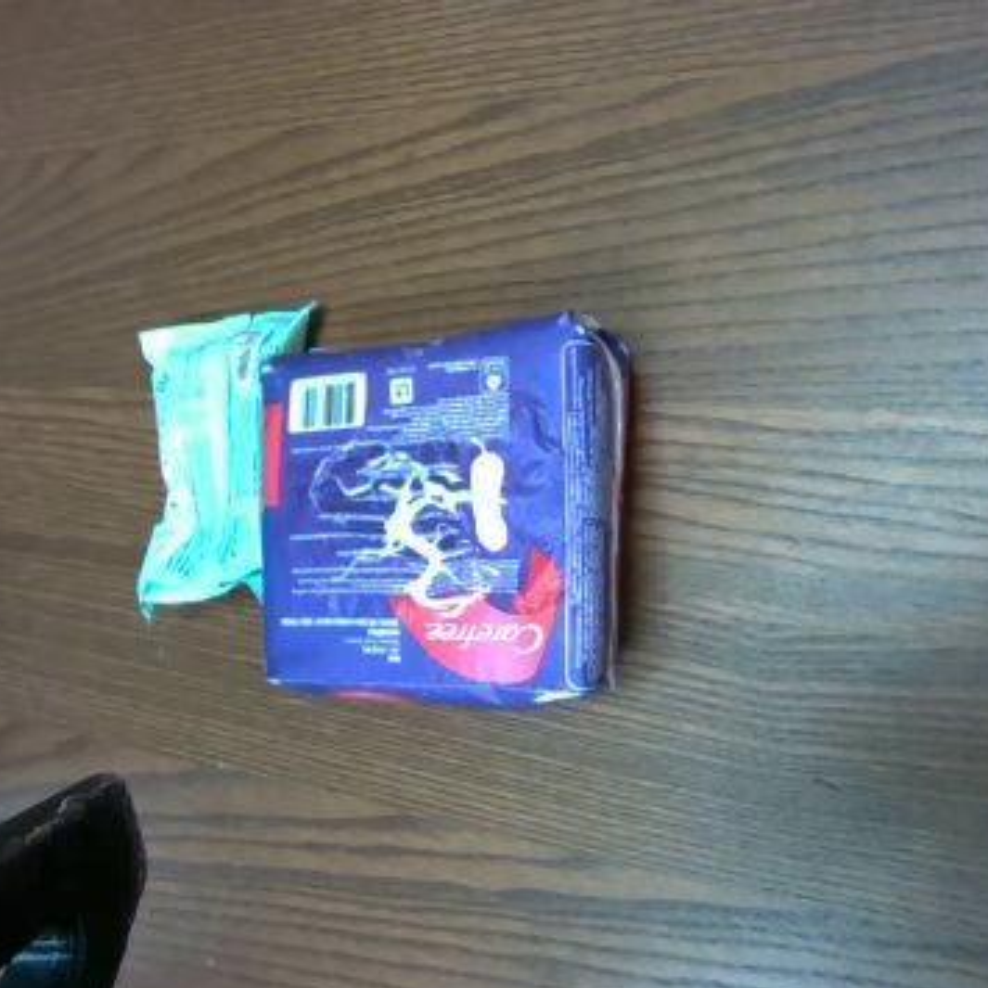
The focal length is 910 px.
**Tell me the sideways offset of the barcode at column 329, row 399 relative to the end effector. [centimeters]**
left: 8.5

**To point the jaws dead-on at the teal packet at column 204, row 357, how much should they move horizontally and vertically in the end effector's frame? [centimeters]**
left: 15.5 and down: 3.2

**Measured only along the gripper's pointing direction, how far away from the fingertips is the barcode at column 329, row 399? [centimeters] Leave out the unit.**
22.5

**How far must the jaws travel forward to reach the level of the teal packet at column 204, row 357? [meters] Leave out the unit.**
0.293

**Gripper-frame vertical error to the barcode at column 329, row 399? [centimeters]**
down: 2.7

